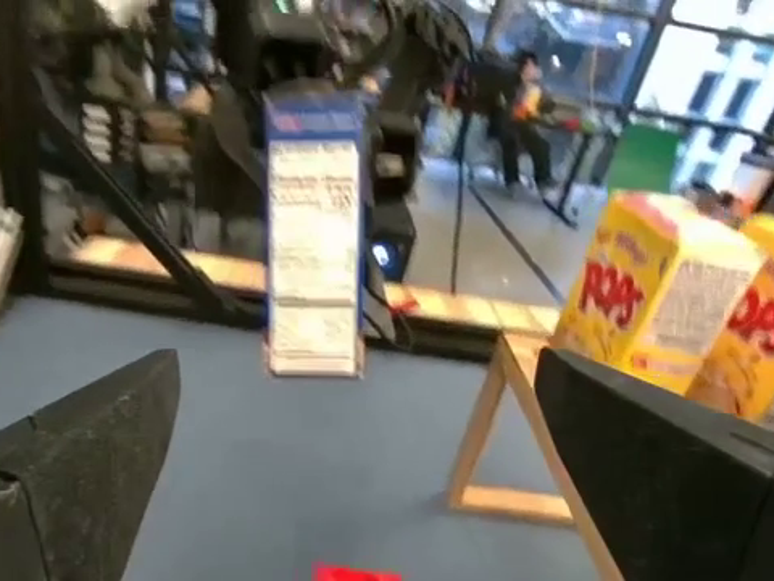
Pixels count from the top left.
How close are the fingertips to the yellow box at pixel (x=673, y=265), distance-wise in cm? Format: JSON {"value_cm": 20.4}
